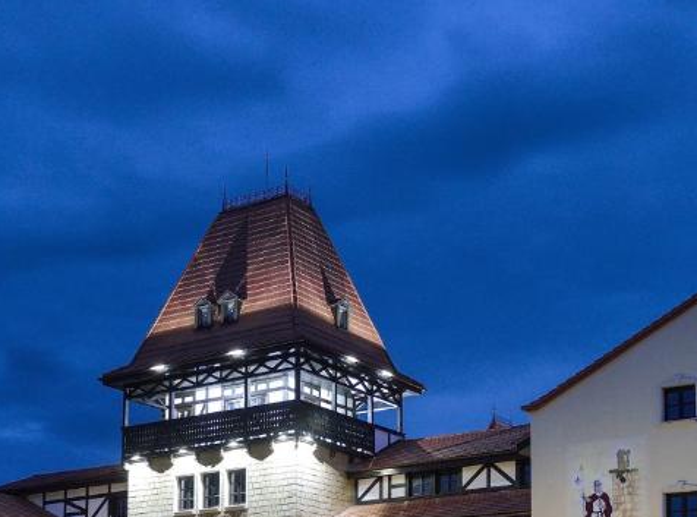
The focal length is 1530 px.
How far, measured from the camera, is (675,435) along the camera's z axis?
105 feet

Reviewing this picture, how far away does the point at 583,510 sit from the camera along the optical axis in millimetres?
32856

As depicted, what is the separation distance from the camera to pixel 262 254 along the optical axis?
4867 centimetres

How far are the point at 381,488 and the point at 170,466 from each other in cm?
659

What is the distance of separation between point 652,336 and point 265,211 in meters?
19.8

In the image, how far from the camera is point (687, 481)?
31.6 meters

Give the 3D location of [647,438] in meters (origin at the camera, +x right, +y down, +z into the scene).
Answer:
(6.35, 3.82, 32.30)

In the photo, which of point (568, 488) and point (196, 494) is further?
point (196, 494)

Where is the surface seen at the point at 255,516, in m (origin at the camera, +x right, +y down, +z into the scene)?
(-2.65, 7.36, 43.92)

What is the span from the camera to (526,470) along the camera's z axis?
134 ft

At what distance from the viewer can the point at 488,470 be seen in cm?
4126

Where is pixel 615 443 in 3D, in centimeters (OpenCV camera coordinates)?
(574, 397, 3274)

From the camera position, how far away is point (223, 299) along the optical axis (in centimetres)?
4771

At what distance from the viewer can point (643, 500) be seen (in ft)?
105

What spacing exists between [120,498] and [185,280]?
24.0ft

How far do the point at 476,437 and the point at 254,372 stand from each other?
23.4 feet

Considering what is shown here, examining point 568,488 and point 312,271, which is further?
point 312,271

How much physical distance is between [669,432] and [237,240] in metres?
21.2

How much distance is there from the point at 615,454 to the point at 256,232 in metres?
19.7

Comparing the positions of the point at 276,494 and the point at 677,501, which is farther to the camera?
the point at 276,494

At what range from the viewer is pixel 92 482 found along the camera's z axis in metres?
48.4
